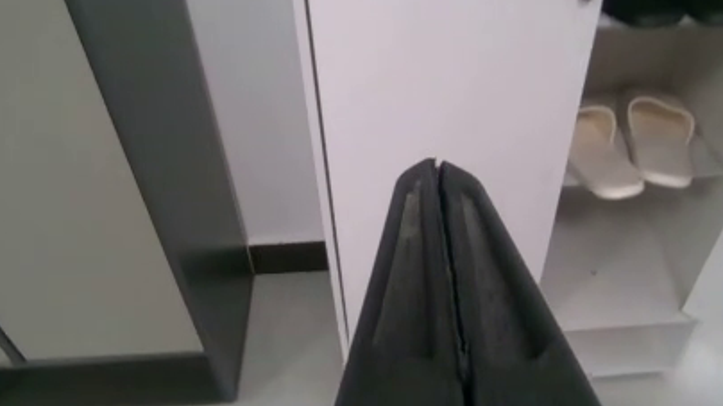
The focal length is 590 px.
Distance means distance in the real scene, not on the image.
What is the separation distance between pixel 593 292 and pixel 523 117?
353 millimetres

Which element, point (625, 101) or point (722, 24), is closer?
point (722, 24)

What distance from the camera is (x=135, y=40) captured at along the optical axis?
1.780ft

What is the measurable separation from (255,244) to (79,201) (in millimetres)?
403

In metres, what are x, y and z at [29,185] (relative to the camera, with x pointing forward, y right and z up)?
(0.543, -0.300, 0.016)

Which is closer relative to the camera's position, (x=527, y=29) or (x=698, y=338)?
(x=527, y=29)

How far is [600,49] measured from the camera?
0.717 m

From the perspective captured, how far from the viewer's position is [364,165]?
0.534m

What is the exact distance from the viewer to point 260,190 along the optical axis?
2.881 feet

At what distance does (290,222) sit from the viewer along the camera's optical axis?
918 millimetres

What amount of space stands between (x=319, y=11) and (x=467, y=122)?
0.517ft

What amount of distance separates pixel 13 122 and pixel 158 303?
0.805ft

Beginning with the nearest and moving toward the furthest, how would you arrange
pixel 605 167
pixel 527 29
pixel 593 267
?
pixel 527 29, pixel 605 167, pixel 593 267

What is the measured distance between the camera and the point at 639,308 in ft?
2.374

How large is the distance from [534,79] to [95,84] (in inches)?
14.03

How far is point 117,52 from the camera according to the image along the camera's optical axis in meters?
0.502

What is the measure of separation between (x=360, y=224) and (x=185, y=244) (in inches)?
8.03

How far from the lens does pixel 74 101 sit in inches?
19.23

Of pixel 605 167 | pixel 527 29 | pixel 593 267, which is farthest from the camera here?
pixel 593 267

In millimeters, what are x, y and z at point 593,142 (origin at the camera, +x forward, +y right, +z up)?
(656, 266, 70)

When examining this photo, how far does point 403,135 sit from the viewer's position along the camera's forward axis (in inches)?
20.17

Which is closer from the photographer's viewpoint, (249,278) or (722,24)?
(722,24)

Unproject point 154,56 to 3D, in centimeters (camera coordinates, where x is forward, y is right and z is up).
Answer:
(58.7, -20.3, 14.5)
